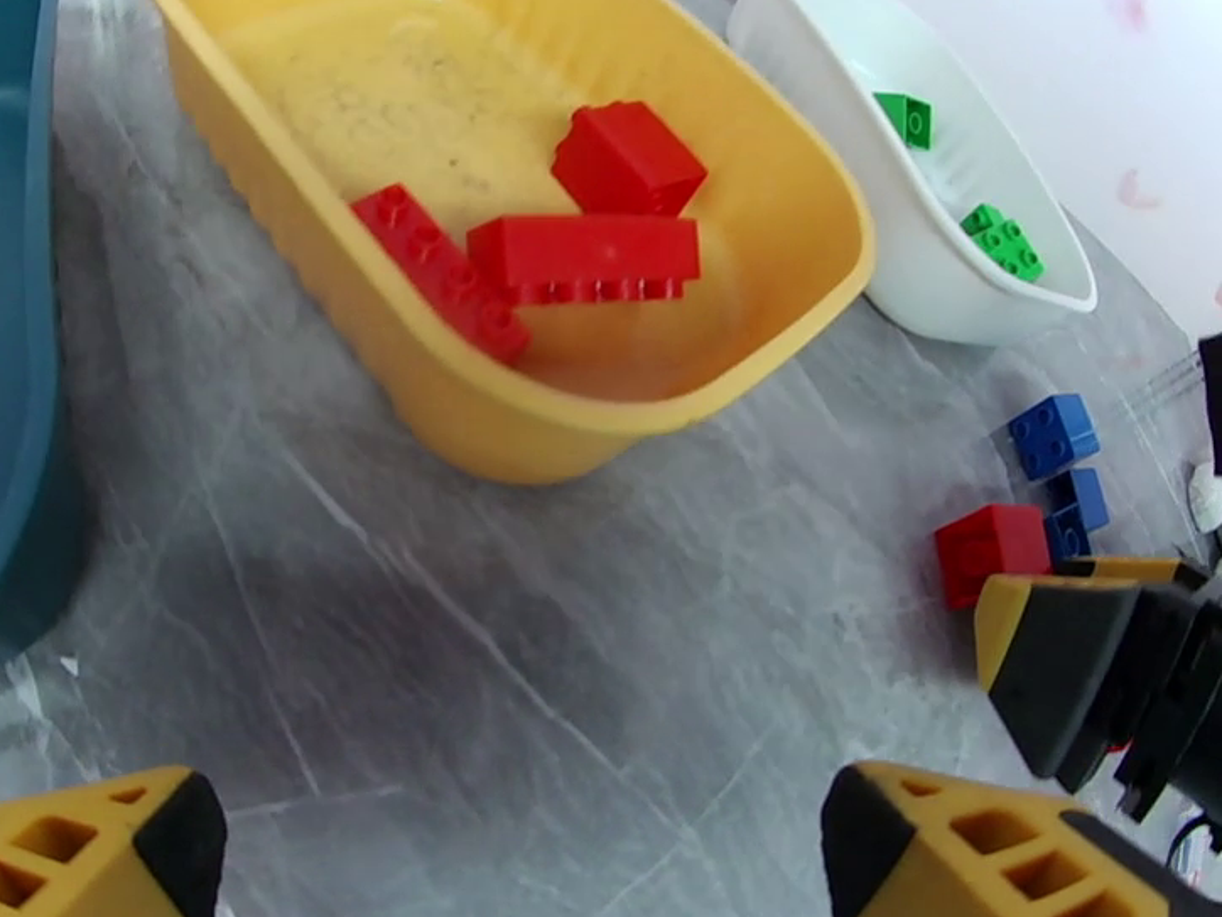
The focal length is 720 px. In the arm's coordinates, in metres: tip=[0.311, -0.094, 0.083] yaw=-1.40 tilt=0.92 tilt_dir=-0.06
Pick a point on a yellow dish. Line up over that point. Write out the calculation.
Yellow dish: pixel (378, 88)
Going straight down, the gripper lands at: (440, 788)
Error right in the image ~ -0.038 m
Error up in the image ~ 0.231 m
Image right, in the arm's axes = (cos(yaw), sin(yaw)) = (cos(-1.40), sin(-1.40)) = (0.170, -0.985)
Image up, in the arm's axes = (-sin(yaw), cos(yaw)) = (0.985, 0.170)
Move = error right * image right + error up * image up = -0.038 * (0.170, -0.985) + 0.231 * (0.985, 0.170) = (0.221, 0.077) m
Target = tip + move = (0.311, -0.094) + (0.221, 0.077) = (0.532, -0.017) m
Length of the move = sqrt(0.221**2 + 0.077**2) = 0.234 m
Lined up before moving (within 0.02 m)? 0.234 >= 0.02, so no
